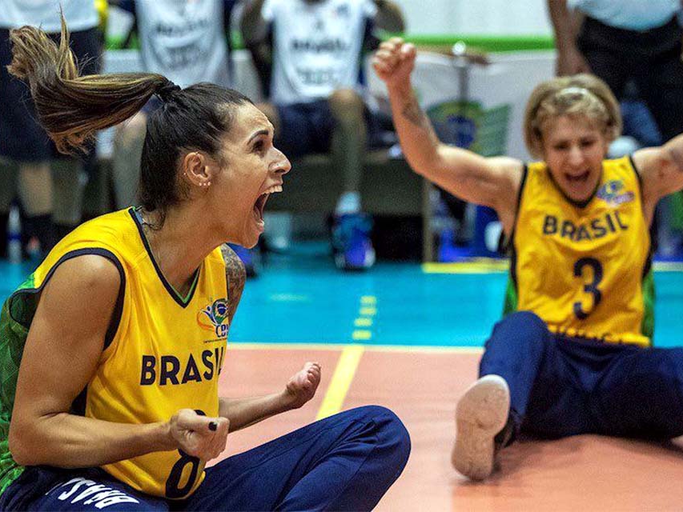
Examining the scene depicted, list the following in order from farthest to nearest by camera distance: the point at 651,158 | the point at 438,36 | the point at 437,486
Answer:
1. the point at 438,36
2. the point at 651,158
3. the point at 437,486

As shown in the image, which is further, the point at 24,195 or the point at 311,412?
the point at 24,195

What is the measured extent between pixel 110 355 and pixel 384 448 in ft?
2.31

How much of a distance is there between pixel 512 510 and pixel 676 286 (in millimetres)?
7339

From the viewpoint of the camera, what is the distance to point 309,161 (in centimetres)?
1408

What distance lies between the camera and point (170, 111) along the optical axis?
428cm

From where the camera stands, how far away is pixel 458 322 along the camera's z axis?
10528 mm

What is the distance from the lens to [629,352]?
6.82 meters

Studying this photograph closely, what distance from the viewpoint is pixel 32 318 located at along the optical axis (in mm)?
4081

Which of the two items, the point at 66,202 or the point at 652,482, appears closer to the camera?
the point at 652,482

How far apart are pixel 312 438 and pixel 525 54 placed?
1175 centimetres

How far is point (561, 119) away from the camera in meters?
6.97

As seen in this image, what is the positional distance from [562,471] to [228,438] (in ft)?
3.51

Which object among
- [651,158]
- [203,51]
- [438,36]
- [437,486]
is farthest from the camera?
[438,36]

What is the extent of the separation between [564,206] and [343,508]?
9.52 ft

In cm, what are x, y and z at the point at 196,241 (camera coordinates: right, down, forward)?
(-28, -3, 436)

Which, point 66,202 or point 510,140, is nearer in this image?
point 66,202

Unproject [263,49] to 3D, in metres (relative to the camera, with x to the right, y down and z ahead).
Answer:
(-0.50, -1.32, 14.36)

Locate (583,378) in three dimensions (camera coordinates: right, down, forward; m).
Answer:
(0.73, 0.37, 6.79)

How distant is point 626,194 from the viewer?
282 inches

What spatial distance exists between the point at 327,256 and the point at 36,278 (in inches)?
450

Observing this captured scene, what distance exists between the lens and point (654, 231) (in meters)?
15.3

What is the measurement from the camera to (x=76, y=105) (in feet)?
13.9
